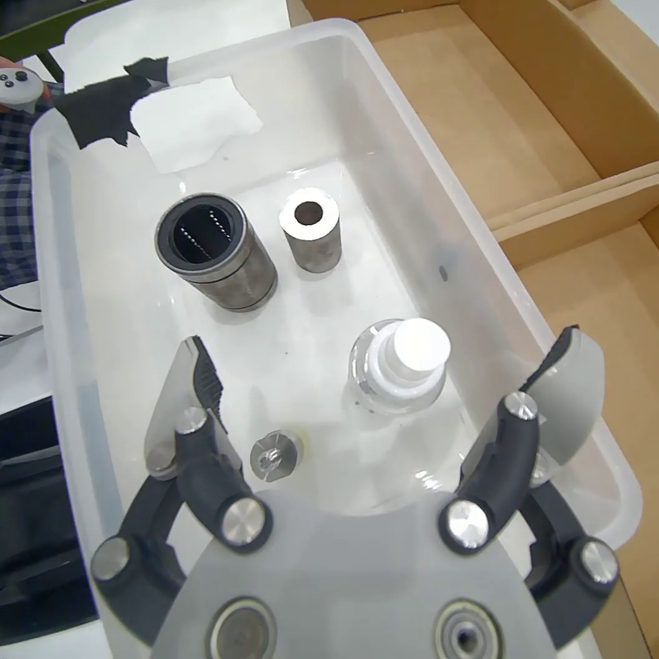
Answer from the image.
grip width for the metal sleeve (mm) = 34
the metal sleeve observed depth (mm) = 184
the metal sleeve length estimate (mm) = 60
